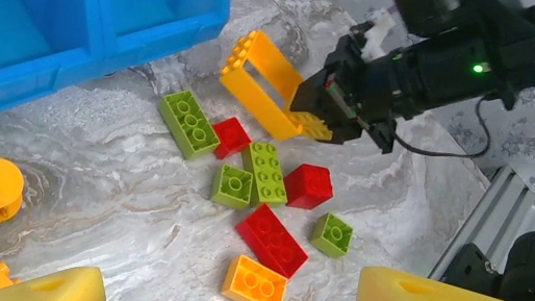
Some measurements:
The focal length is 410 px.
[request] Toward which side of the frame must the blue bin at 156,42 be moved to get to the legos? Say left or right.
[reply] right
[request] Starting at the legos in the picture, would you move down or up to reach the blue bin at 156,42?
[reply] up
